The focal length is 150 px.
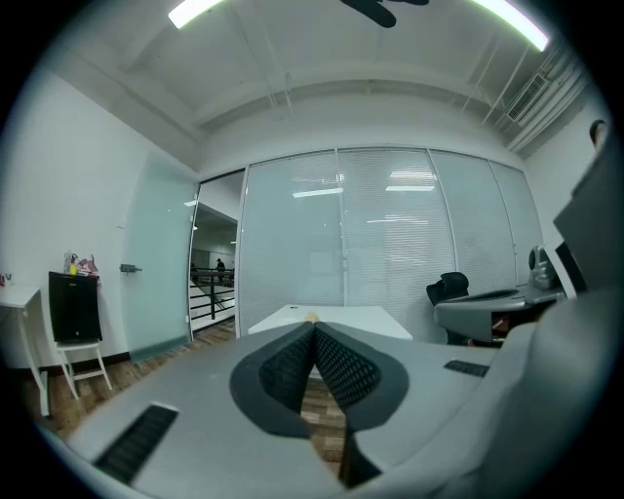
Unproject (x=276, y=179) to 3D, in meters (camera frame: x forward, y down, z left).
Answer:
(1.536, -0.750, 0.382)

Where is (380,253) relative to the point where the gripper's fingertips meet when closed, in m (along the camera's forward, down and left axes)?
(1.092, 0.009, -0.600)

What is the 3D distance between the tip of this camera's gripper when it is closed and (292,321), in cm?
81.8

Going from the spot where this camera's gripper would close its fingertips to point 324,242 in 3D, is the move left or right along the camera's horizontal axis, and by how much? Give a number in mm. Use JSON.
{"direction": "right", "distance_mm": 114}

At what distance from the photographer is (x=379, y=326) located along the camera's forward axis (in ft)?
2.20

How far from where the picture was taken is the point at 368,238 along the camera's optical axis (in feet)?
4.08

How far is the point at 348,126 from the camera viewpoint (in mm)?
1481

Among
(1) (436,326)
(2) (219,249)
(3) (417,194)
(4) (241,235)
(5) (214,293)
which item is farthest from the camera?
(2) (219,249)

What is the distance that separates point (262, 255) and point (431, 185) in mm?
1875

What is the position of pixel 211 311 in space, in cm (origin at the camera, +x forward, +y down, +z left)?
(234.9, 123.2, 189.0)

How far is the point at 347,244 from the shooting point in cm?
127.0

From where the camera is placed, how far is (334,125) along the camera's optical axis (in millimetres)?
1519

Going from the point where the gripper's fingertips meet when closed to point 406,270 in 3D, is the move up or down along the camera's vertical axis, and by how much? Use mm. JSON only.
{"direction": "down", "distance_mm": 153}

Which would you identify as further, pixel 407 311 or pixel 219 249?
pixel 219 249

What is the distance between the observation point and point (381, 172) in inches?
51.72

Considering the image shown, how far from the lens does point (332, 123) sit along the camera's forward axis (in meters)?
1.53

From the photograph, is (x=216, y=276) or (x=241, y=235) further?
(x=216, y=276)

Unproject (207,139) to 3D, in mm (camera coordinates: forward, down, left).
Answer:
(1964, -1928, 1858)

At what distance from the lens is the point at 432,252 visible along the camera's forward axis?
3.643ft

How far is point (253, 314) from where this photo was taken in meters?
1.35

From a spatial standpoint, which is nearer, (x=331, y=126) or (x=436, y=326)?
(x=436, y=326)

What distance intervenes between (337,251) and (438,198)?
46.33 inches

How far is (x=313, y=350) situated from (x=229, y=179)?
8.091 feet

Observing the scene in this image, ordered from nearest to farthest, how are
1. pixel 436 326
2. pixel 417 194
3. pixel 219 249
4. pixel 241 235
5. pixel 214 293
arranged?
pixel 436 326
pixel 417 194
pixel 241 235
pixel 214 293
pixel 219 249

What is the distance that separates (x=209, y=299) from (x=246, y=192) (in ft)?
7.44

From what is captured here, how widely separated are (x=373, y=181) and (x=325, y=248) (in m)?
0.82

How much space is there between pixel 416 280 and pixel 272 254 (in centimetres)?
134.8
